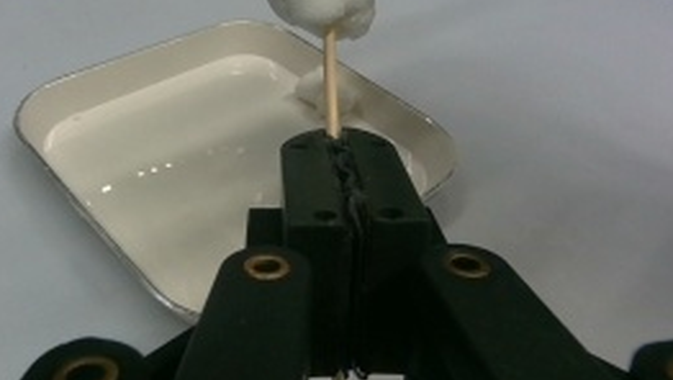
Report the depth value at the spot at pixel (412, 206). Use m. Depth: 0.084 meters.
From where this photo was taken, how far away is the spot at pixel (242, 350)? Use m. The spot at pixel (242, 350) sits about 0.059 meters away.
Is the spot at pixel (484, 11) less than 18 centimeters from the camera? no
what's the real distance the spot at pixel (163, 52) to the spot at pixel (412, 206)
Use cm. About 22.4 centimeters apart.
